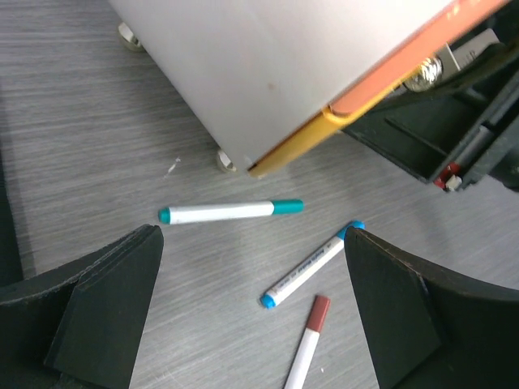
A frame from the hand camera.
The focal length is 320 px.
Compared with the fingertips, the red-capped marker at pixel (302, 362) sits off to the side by 4 centimeters to the right.
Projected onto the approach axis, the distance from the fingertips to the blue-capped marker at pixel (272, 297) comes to 2 centimeters.
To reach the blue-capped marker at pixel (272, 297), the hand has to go right.
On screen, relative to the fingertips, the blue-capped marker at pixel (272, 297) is lower.
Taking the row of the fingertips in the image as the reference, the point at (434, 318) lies below it.
